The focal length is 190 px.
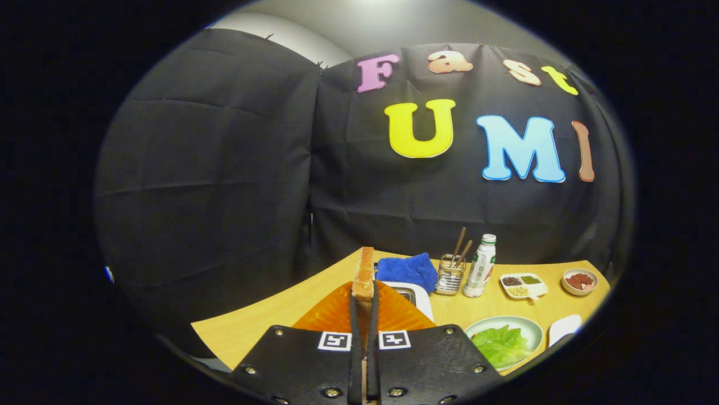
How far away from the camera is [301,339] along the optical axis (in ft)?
0.183

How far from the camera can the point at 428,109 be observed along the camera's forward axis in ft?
2.209

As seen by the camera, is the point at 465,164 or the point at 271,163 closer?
the point at 465,164

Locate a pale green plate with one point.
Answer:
[532,327]

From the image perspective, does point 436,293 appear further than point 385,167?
No

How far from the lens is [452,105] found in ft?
2.010

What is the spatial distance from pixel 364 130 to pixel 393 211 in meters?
0.464

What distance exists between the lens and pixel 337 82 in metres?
0.921

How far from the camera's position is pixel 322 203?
99.3 centimetres

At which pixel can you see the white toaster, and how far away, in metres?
(416,296), 0.207 metres

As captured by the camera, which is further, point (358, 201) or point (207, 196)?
point (358, 201)

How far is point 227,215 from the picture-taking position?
64.4cm

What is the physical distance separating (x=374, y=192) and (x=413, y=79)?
688mm

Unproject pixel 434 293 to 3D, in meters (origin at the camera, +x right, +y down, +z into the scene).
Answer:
(0.208, 0.289, 0.430)

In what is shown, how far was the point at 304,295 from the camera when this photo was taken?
1.336 feet

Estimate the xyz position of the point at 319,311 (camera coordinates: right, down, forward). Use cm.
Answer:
(-2.4, 7.2, 8.9)

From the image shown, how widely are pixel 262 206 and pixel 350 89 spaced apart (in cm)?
86.6

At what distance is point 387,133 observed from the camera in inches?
30.72

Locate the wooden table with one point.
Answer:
(264,321)

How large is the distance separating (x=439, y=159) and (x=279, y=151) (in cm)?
74.3

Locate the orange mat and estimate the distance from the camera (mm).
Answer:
(332, 312), 89 mm
